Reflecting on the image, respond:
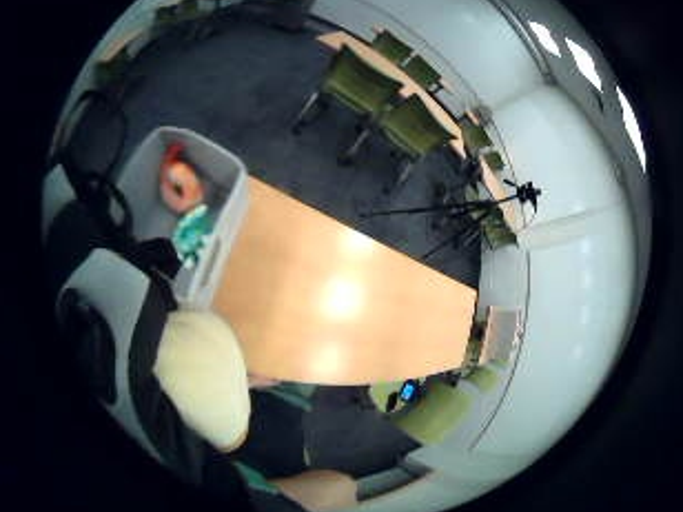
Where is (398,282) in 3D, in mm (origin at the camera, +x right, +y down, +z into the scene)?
(194, 93, 558)

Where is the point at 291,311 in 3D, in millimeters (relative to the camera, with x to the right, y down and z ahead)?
(-124, 140, 402)

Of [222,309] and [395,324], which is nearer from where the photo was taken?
[222,309]

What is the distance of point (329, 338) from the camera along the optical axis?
0.434 m

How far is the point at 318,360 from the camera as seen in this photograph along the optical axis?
414 millimetres

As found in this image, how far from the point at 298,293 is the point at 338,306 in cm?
11.7

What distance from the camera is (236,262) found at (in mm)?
356

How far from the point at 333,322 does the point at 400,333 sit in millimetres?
259

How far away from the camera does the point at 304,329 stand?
0.410 m

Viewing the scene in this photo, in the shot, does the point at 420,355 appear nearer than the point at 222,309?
No

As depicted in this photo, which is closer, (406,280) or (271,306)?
(271,306)

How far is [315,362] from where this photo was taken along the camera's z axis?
411mm

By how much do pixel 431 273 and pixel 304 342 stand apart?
54.1 cm

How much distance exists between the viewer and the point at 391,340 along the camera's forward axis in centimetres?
52.1

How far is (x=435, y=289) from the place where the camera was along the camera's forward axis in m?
0.643

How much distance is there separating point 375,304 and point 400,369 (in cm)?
28.7

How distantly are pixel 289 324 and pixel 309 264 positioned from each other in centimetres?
16.2

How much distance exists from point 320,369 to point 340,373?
6.6 centimetres

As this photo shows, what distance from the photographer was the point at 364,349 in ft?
1.559

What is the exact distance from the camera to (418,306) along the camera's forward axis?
0.593m

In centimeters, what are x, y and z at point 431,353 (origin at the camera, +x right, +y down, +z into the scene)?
(38.1, 42.7, 60.6)
